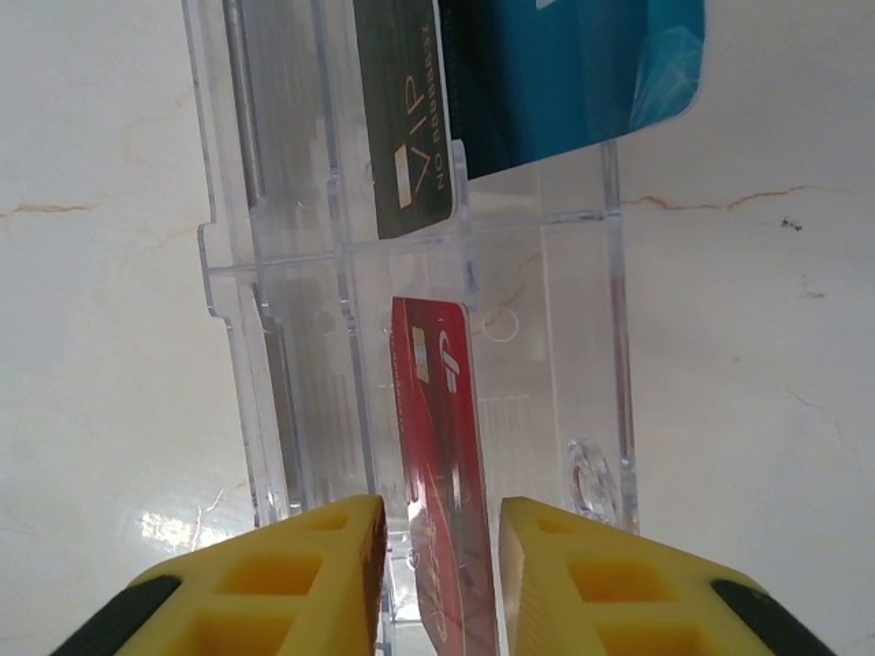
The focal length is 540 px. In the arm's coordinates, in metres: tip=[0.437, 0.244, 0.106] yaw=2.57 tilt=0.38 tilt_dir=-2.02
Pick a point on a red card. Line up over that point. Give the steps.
Red card: at (435, 410)
Spot straight below the gripper: (444, 503)
Gap right in the picture ~ -0.001 m
Gap up in the picture ~ 0.017 m
Picture right, in the arm's axes = (cos(yaw), sin(yaw)) = (cos(2.57), sin(2.57)) = (-0.841, 0.541)
Picture up, in the arm's axes = (-sin(yaw), cos(yaw)) = (-0.541, -0.841)
Move = gap right * picture right + gap up * picture up = -0.001 * (-0.841, 0.541) + 0.017 * (-0.541, -0.841) = (-0.008, -0.015) m
Target = tip + move = (0.437, 0.244) + (-0.008, -0.015) = (0.429, 0.229) m
Length of the move = sqrt((-0.008)**2 + (-0.015)**2) = 0.017 m
Already lined up (within 0.02 m)? 0.017 < 0.02, so yes
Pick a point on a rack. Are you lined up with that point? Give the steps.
Rack: at (274, 342)
Spot straight below the gripper: (444, 503)
Gap right in the picture ~ -0.061 m
Gap up in the picture ~ 0.020 m
Picture right, in the arm's axes = (cos(yaw), sin(yaw)) = (cos(2.57), sin(2.57)) = (-0.841, 0.541)
Picture up, in the arm's axes = (-sin(yaw), cos(yaw)) = (-0.541, -0.841)
Move = gap right * picture right + gap up * picture up = -0.061 * (-0.841, 0.541) + 0.020 * (-0.541, -0.841) = (0.040, -0.050) m
Target = tip + move = (0.437, 0.244) + (0.040, -0.050) = (0.477, 0.194) m
Length of the move = sqrt(0.040**2 + (-0.050)**2) = 0.064 m
Lined up (within 0.02 m)? 0.064 >= 0.02, so no
